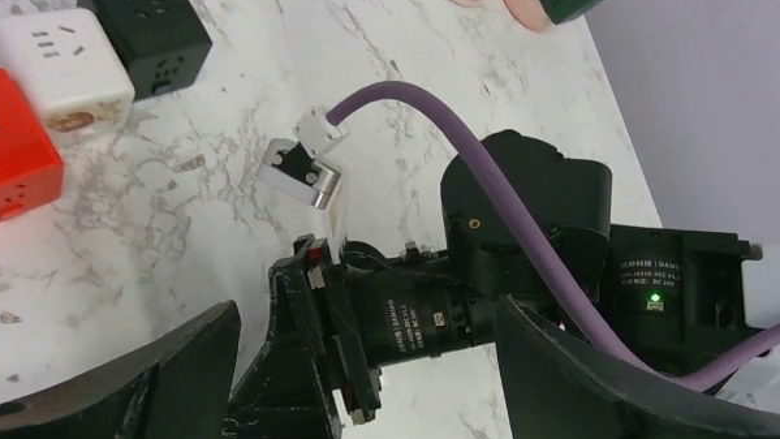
remaining stroke from fingertips to the white cube at pixel column 57, row 52 - 18.3 centimetres
hand lateral shift for the black cube at pixel column 159, row 38 - left: 12.9 centimetres
jaw tips to the black cube at pixel column 159, row 38 forward along the gripper's axis - 22.0 centimetres
lateral correction for the red cube adapter - left: 18.2 centimetres
sensor-to-red cube adapter distance - 25.2 centimetres
the white cube at pixel column 57, row 52 L-R distance from jaws - left: 17.2 centimetres
